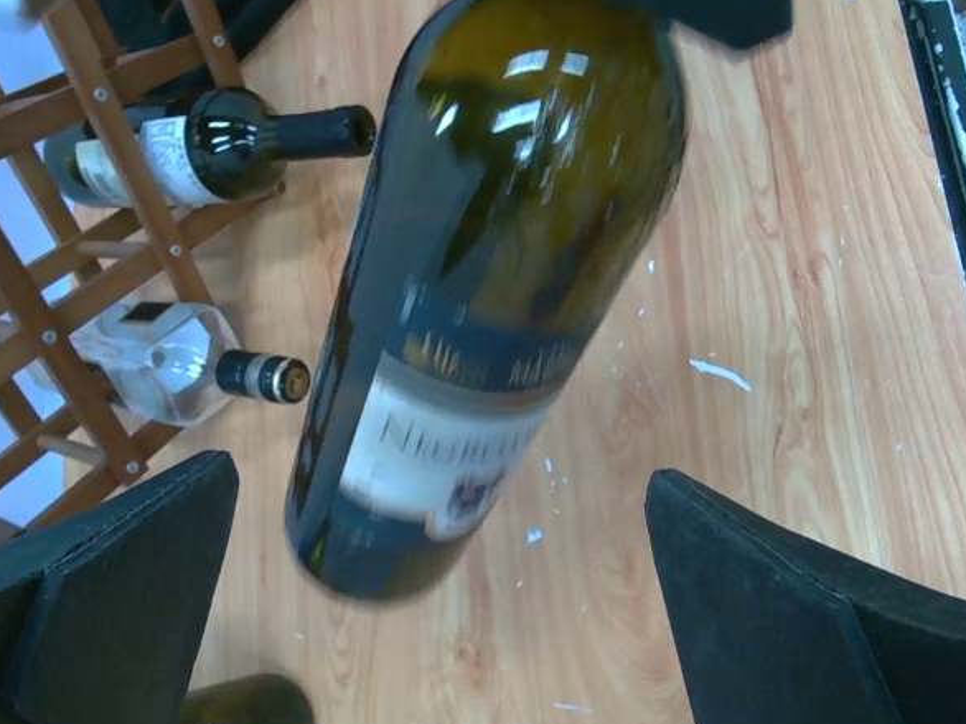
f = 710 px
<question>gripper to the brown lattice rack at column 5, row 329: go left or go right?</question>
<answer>left</answer>
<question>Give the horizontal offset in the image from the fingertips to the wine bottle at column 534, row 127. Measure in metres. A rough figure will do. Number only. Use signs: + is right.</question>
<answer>0.02</answer>
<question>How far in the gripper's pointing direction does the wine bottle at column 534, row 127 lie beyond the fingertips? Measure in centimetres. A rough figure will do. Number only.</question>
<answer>6</answer>
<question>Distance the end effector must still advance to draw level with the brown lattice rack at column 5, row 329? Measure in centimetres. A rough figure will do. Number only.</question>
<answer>22</answer>
